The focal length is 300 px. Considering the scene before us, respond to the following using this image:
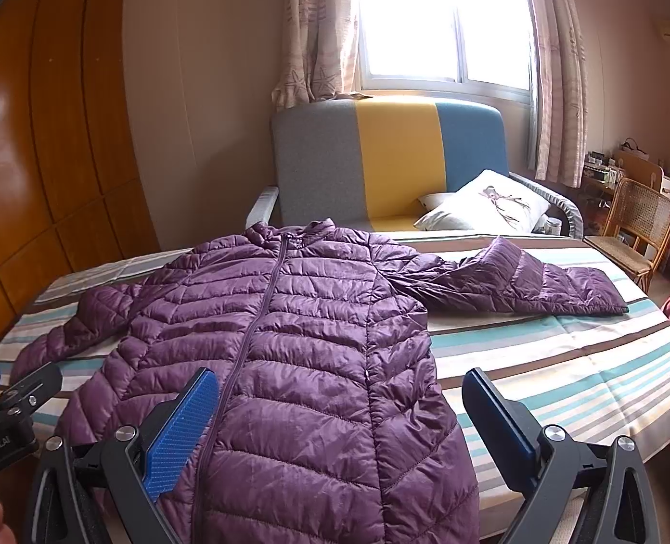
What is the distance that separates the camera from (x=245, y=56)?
118.0cm

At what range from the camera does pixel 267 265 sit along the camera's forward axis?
1.594 feet

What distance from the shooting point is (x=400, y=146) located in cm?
117.8

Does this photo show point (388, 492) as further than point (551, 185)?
No

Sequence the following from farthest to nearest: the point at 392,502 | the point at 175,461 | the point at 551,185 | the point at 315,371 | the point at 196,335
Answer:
1. the point at 551,185
2. the point at 196,335
3. the point at 315,371
4. the point at 392,502
5. the point at 175,461

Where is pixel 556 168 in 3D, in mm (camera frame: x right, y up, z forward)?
(1269, 621, 1278)

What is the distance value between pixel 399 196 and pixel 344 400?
3.696 ft

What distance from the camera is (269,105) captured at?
1.329m

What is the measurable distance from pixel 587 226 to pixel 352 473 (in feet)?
6.367

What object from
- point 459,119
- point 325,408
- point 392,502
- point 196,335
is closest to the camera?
point 392,502

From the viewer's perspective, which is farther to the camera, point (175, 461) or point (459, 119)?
point (459, 119)

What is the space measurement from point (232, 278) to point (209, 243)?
152mm

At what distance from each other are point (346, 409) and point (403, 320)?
0.458ft

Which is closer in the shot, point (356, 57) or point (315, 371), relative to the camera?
point (315, 371)

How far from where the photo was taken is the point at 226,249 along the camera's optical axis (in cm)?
53.5

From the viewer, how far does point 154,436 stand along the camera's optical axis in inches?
2.61

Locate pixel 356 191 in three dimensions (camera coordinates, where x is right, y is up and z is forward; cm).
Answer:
(9.2, 34.4, 123.2)

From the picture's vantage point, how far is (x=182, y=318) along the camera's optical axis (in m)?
0.373

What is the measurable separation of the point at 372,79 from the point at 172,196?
4.342 feet

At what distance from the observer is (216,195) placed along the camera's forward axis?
156.9 cm

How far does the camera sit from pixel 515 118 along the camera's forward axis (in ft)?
4.344

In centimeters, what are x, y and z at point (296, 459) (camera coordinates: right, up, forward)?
(-3.1, -14.4, 19.4)

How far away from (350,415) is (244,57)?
1.634m
